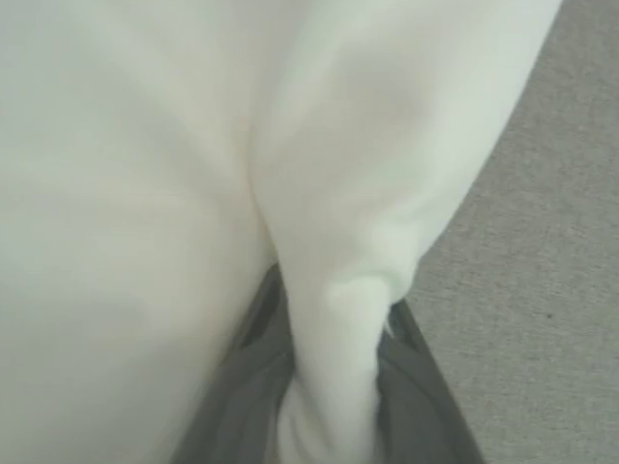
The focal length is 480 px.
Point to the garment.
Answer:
[75,125]

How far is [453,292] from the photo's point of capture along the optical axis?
0.16m

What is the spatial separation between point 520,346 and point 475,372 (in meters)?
0.02

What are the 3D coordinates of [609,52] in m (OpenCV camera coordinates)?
(0.123, -0.074, 0.194)

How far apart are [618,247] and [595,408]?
0.07 m

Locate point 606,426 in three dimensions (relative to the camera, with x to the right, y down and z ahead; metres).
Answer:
(0.120, 0.078, 0.191)

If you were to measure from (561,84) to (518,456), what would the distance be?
5.53 inches

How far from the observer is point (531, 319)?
0.578 feet

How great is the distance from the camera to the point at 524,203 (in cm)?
17.5

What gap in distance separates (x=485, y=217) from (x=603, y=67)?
8.8 cm

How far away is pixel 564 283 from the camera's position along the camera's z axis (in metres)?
0.18

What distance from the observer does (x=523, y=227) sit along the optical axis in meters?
0.17

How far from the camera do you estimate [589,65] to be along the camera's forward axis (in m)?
0.19

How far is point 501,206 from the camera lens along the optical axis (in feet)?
0.56

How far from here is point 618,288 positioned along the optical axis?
0.635ft
